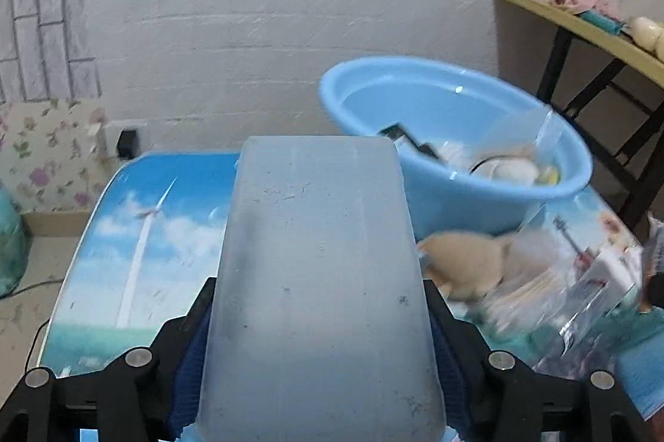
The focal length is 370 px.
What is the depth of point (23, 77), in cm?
63.2
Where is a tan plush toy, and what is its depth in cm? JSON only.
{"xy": [463, 266], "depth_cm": 22.5}
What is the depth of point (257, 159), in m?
0.137
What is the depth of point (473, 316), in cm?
23.9
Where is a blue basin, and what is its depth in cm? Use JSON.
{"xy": [440, 101], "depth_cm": 40.6}
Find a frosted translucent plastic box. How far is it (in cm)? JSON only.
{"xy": [320, 358], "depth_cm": 8.8}
